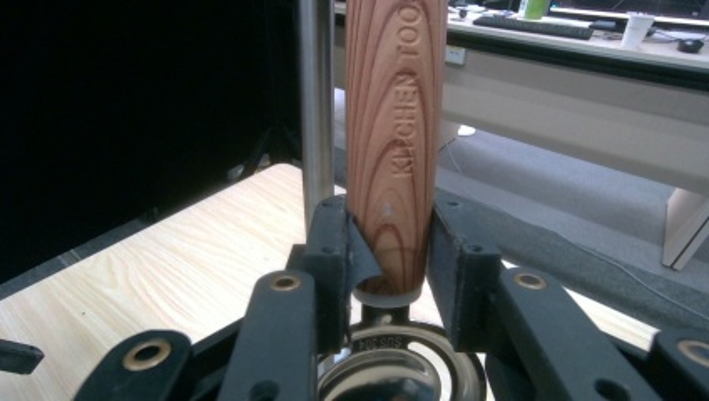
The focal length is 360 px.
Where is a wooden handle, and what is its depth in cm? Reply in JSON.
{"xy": [393, 142], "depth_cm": 8.7}
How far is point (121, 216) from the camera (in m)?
1.231
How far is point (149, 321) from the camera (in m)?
0.409
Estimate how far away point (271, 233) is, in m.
0.543
